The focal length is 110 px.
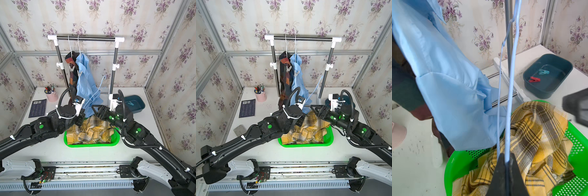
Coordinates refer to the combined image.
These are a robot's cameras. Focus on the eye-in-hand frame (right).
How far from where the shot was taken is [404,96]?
0.523 ft

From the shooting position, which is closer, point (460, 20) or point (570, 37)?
point (460, 20)

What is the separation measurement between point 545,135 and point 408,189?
1.491 ft

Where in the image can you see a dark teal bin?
[547, 91]

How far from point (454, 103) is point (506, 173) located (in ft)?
0.437

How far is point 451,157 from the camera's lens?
1.062ft

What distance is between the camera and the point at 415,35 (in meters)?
0.127

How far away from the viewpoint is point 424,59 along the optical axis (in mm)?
133

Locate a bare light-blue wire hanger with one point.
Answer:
[511, 85]

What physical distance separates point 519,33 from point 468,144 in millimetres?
660

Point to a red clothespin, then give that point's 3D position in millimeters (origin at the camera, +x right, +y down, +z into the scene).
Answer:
[534,79], at (227, -88, 531)

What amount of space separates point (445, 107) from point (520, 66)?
55.8 cm

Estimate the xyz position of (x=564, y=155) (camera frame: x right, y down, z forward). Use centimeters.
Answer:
(20.6, 14.8, 27.7)

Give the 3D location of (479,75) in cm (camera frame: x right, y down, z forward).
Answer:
(-2.2, -5.2, 27.4)

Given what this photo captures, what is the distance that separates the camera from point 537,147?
26.9 centimetres

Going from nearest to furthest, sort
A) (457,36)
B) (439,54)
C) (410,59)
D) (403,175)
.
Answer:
(410,59) < (439,54) < (403,175) < (457,36)

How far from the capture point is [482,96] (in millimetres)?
314

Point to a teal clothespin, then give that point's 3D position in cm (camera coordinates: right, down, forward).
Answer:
[543, 71], at (29.2, -13.3, 55.6)

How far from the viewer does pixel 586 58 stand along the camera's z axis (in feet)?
1.759

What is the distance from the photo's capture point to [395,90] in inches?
5.85

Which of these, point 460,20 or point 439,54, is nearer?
point 439,54
